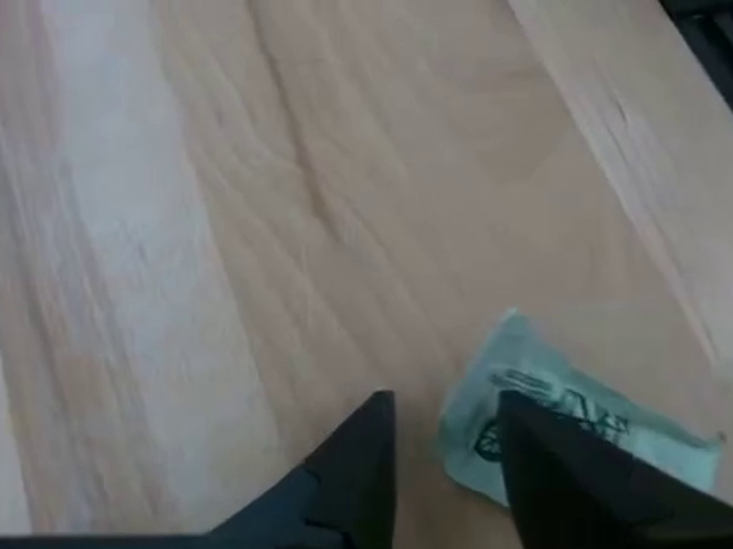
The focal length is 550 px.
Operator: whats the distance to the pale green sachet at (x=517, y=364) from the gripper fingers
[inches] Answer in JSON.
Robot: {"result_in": 0.7}
